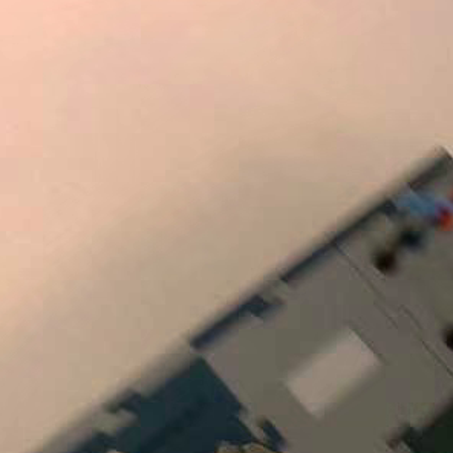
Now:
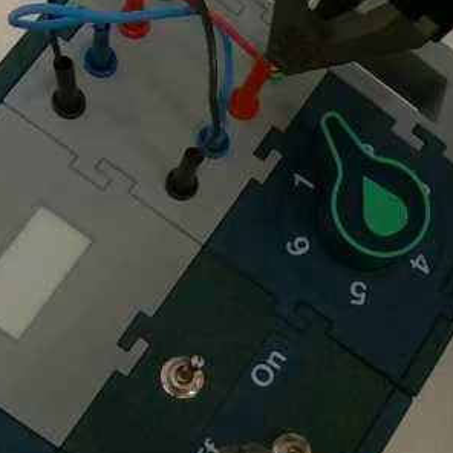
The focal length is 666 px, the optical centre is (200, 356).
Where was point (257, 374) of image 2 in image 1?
out of view
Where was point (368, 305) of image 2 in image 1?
out of view
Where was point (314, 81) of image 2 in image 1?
out of view
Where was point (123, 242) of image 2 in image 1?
[404, 369]
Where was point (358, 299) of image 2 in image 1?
out of view
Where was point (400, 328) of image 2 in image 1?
out of view
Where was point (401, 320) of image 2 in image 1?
out of view
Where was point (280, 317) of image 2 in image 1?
out of view
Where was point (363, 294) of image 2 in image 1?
out of view
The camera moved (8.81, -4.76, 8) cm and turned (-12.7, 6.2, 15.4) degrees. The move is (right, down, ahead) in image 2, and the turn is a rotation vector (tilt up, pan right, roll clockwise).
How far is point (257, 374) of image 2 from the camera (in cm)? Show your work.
Match in image 1: out of view, so can't triangulate
Depth by eye: about 26.9 cm
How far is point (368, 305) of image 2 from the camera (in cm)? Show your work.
Match in image 1: out of view, so can't triangulate
Depth by eye: about 27.9 cm
